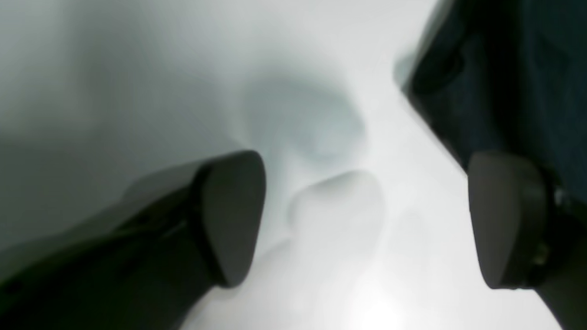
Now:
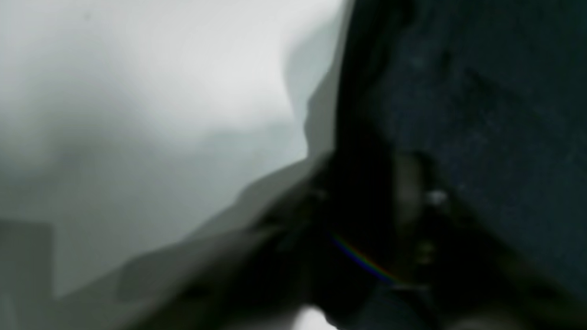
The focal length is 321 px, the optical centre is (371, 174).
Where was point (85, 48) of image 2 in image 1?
[282, 63]
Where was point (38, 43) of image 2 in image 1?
[256, 54]
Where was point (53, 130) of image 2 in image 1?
[253, 113]
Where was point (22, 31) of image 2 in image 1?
[248, 44]
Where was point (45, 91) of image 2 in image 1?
[253, 86]
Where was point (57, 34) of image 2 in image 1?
[267, 50]
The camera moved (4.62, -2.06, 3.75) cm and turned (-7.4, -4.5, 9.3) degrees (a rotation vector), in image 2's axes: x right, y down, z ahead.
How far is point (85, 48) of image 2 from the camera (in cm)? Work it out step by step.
Same point in image 1: (282, 63)
Lens distortion: small
With the camera's turn undone = (282, 63) rotated by (7.4, 4.5, -9.3) degrees = (284, 32)
Parallax in x = 284 - 85 = 199 px
Pixels from centre = 284 - 371 = -87 px
Depth = (focal length * move right - pixels from centre * move ahead) / parallax = (321 * 4.62 - (-87) * 3.75) / 199 = (1483.02 - (-326.25)) / 199 = 1809.27 / 199 = 9.1 cm
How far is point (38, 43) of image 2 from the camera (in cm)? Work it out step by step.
Same point in image 1: (256, 54)
Lens distortion: too large to triangulate
Depth: about 8.5 cm
